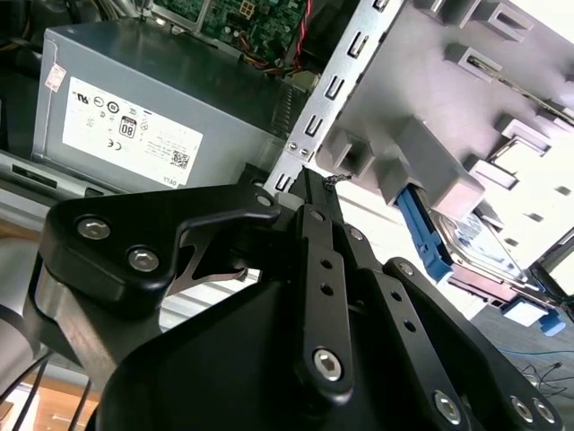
Operator: Tell me the distance from the viewpoint to point (445,404). Measure in inches.
Robot: 2.5 inches
Operator: Tell me the distance from the viewpoint to point (421,131). Measure in inches.
Robot: 12.8 inches
Operator: Tell me the distance from the viewpoint to point (507,369). Measure in inches.
Robot: 3.4 inches
Operator: Tell me the distance from the viewpoint to point (534,235). Measure in inches.
Robot: 16.6 inches
